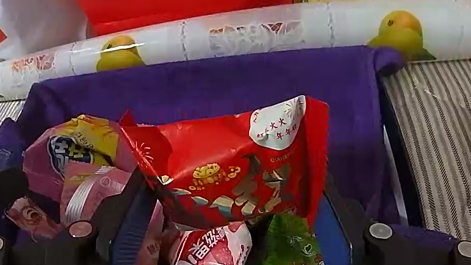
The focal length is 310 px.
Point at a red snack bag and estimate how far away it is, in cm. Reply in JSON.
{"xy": [217, 170], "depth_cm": 9.2}
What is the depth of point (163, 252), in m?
0.16
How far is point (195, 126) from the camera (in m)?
0.10
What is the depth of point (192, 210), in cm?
9.9
